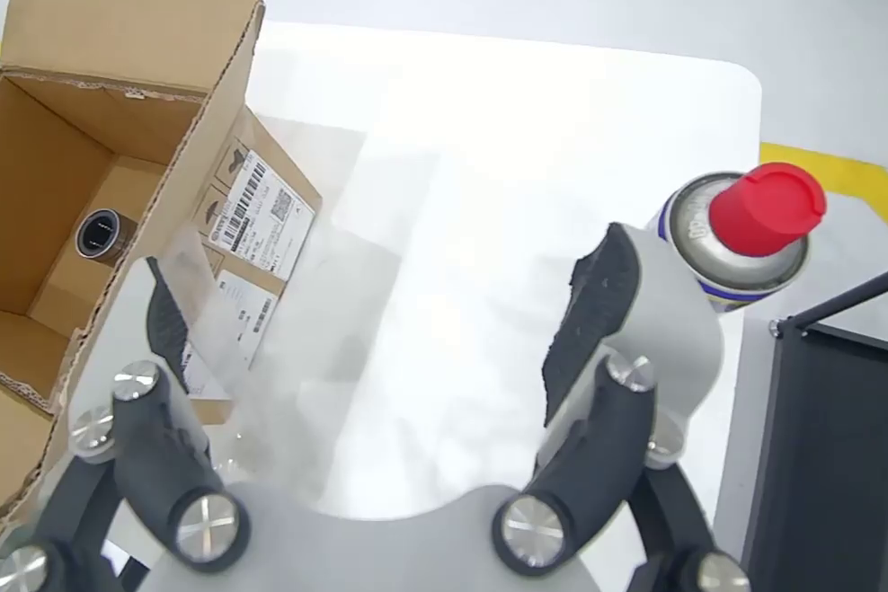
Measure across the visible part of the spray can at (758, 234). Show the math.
Physical size ~ 6.2 cm
Edge pixels: (710, 173), (793, 279)
Apparent size = sqrt((793 - 710)**2 + (279 - 173)**2) = 135 px
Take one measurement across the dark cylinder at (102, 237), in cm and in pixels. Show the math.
Physical size ~ 5.0 cm
Edge pixels: (92, 258), (116, 211)
Apparent size = sqrt((116 - 92)**2 + (258 - 211)**2) = 53 px
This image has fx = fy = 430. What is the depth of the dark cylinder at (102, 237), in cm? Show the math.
Distance from the camera = focal length * physical size / apparent size = 430 * 5.0 / 53 = 40.6 cm
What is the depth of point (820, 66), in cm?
100.9
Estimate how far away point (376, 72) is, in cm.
49.9
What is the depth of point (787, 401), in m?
0.713
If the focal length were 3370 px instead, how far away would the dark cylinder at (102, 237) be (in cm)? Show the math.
Distance from the camera = focal length * physical size / apparent size = 3370 * 5.0 / 53 = 317.9 cm
